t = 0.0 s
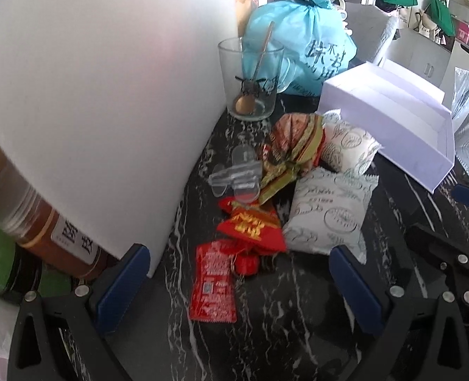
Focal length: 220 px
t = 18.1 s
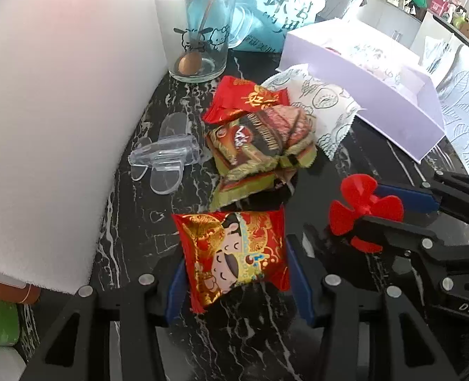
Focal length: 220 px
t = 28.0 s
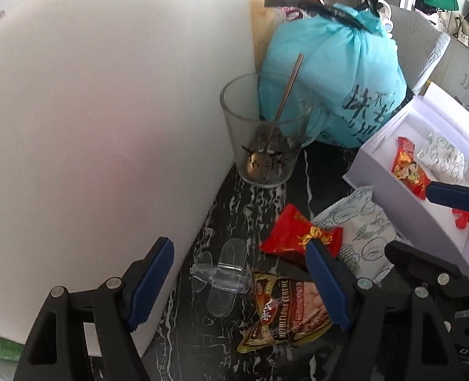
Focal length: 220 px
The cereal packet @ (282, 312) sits fifteen centimetres from the camera.
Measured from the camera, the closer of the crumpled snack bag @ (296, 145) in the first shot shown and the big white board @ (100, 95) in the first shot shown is the big white board.
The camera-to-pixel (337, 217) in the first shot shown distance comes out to sixteen centimetres.
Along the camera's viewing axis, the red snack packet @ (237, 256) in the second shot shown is ten centimetres out.
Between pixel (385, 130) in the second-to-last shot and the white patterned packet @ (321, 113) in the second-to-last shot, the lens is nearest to the white patterned packet @ (321, 113) in the second-to-last shot.
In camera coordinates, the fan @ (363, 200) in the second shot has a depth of twelve centimetres.
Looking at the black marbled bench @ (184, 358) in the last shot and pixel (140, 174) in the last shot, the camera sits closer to pixel (140, 174) in the last shot.
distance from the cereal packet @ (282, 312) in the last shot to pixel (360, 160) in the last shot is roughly eighteen centimetres
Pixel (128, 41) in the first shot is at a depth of eleven centimetres.
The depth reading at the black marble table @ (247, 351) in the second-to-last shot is eleven centimetres.
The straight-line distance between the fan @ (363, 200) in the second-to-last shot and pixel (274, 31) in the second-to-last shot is twenty-four centimetres.
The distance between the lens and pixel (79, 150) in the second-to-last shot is twelve centimetres.
